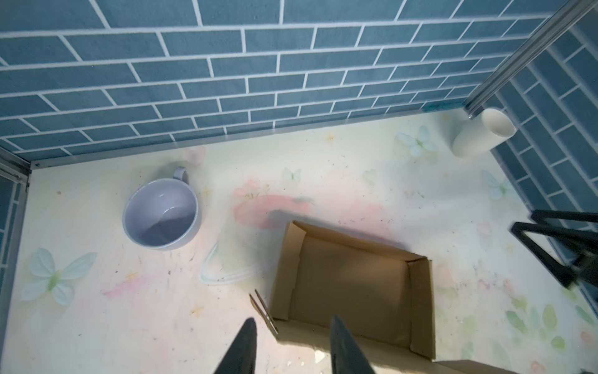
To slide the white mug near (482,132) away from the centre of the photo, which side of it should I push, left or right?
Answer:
Left
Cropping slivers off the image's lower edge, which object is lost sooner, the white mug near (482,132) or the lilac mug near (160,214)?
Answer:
The lilac mug
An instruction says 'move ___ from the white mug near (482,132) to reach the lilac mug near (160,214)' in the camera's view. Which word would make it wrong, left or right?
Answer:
Right
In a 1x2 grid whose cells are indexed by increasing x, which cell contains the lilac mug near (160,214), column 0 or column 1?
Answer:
Column 0
